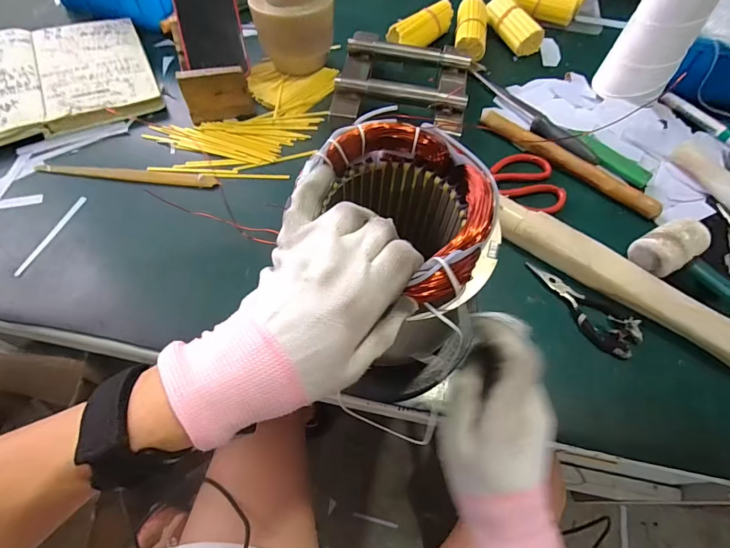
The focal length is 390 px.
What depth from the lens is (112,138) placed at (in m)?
0.503

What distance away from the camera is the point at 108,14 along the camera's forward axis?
62.6cm

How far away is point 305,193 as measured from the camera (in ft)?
0.763

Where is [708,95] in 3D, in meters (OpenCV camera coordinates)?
(0.488, -0.253, 0.559)

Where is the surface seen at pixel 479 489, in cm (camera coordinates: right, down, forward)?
(7.2, 13.5, 24.7)

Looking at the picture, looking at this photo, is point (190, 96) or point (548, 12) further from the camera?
point (548, 12)

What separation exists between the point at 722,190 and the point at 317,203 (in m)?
0.536

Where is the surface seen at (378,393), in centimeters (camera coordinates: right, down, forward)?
(1.3, 11.4, 37.4)

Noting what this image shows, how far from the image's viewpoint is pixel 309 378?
19.6 centimetres

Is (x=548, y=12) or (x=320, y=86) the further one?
(x=548, y=12)

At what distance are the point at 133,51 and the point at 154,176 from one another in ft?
0.746

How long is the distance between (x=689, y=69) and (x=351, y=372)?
658 millimetres

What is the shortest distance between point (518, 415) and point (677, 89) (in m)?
0.604

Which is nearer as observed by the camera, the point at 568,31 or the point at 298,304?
the point at 298,304

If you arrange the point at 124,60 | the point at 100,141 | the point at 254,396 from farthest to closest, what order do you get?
the point at 124,60
the point at 100,141
the point at 254,396

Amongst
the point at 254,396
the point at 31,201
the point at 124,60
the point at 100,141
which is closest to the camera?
the point at 254,396

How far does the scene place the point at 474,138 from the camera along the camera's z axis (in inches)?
21.72

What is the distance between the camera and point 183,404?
0.181 meters

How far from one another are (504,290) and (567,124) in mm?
266

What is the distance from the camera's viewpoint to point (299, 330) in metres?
0.194

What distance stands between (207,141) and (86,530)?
65.5 centimetres

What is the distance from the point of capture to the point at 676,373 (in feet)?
1.279

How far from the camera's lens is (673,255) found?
402 mm
